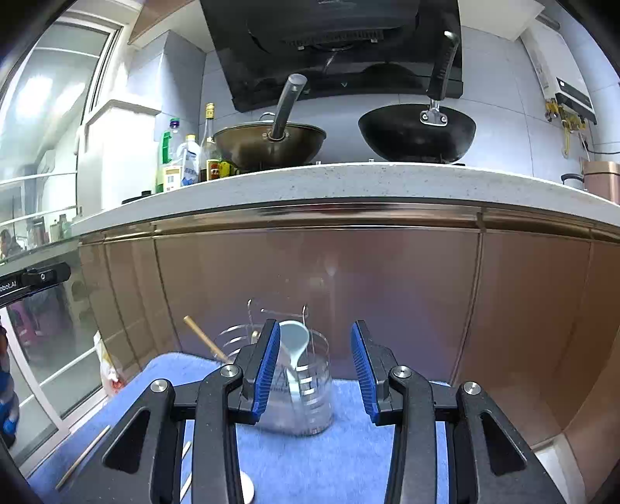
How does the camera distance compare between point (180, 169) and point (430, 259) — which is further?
point (180, 169)

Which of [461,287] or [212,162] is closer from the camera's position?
[461,287]

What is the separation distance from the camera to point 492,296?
0.287 meters

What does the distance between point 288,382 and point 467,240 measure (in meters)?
0.297

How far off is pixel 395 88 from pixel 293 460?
3.378 ft

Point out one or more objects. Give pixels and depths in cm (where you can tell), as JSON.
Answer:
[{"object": "wooden stick", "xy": [205, 337], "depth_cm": 25.2}, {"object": "white counter", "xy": [310, 182], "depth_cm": 29.9}, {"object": "blue mat", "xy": [329, 465], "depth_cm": 21.6}, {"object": "pale blue spoon", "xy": [295, 345], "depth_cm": 27.0}, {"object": "clear utensil holder", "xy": [298, 392]}]

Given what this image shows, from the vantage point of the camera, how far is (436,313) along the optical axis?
0.314 meters

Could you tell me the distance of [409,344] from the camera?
13.26 inches

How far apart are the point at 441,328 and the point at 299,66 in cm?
89.1

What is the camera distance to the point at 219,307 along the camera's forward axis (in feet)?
1.308

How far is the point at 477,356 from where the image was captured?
0.315m

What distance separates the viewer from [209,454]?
39 millimetres

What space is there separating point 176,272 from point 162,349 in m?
0.246

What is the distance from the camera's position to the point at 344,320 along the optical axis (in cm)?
34.9

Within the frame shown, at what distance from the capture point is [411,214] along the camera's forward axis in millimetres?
287

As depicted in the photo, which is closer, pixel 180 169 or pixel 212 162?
pixel 180 169

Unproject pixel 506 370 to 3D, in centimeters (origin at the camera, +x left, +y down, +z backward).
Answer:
(-35.9, 19.9, -30.6)

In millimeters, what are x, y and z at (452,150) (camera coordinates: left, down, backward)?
(-317, -262, -440)
